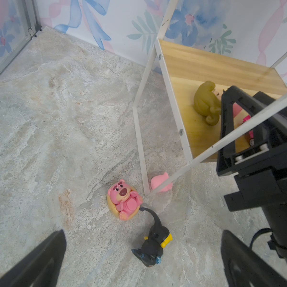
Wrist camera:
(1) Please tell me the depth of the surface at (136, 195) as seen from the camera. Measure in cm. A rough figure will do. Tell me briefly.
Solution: The camera is separated from the surface at (136, 195) by 27 cm.
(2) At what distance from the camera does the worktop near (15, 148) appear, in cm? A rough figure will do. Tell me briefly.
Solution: From where the picture was taken, the worktop near (15, 148) is about 27 cm away.
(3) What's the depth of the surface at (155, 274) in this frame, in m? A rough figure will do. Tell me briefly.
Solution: The surface at (155, 274) sits 0.26 m from the camera.
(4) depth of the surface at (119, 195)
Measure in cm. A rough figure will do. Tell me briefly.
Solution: The surface at (119, 195) has a depth from the camera of 26 cm.
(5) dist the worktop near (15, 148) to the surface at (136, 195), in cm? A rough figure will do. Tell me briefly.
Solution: Going straight from the worktop near (15, 148) to the surface at (136, 195) covers 22 cm.
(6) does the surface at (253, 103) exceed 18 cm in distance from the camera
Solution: No
